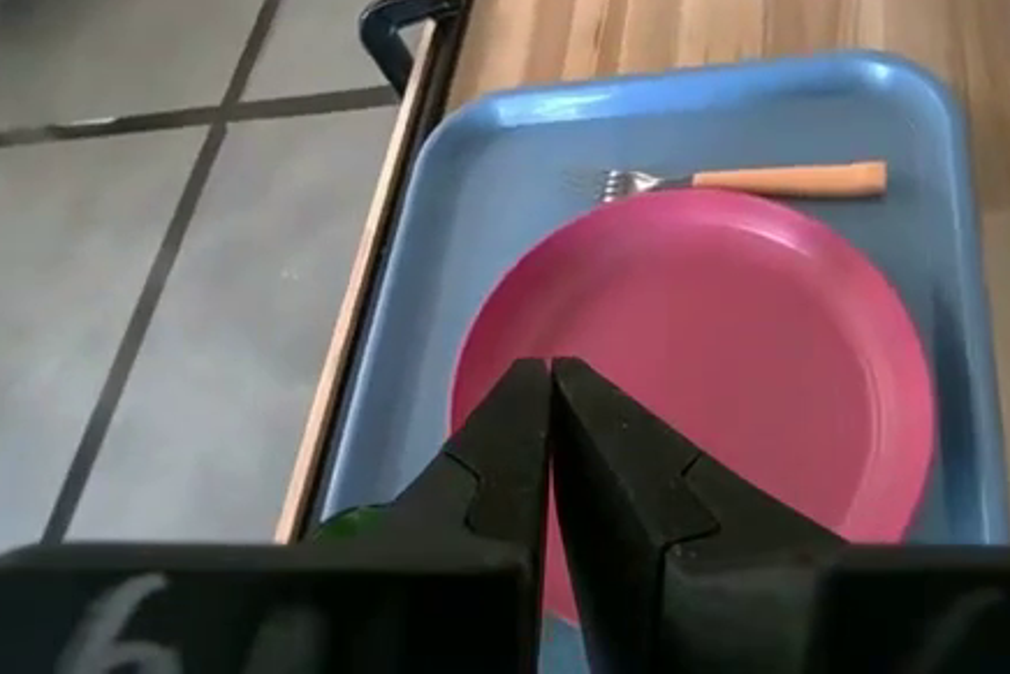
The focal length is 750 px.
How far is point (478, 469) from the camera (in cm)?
7.0
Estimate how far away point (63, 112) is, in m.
2.657
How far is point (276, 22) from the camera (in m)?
2.409
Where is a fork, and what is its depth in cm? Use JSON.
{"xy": [853, 179], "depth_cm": 43.6}
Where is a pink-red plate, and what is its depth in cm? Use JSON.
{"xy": [698, 290], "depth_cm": 44.8}
